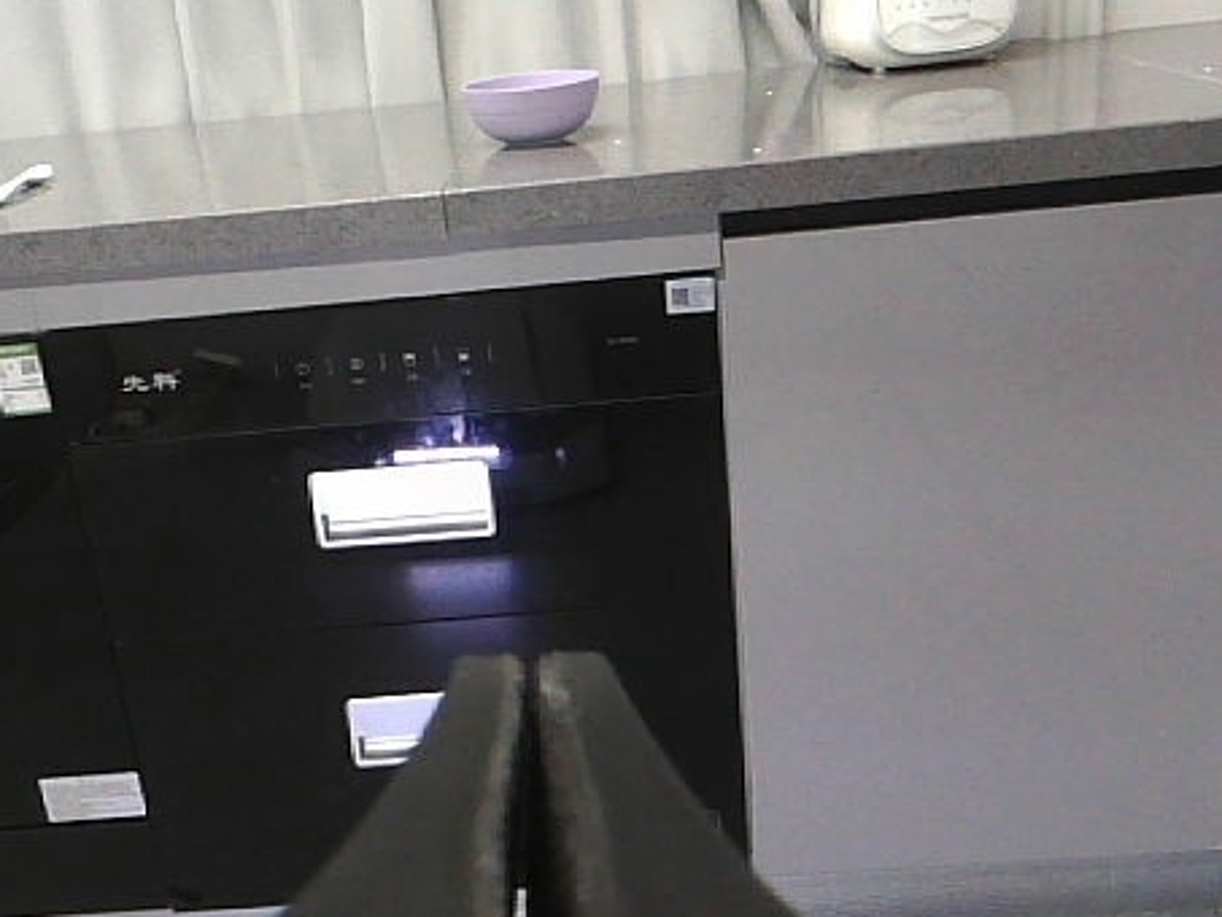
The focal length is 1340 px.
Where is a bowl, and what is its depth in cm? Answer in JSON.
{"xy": [530, 109], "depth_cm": 128.2}
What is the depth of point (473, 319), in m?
1.150
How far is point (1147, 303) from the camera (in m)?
1.139
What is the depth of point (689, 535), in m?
1.227
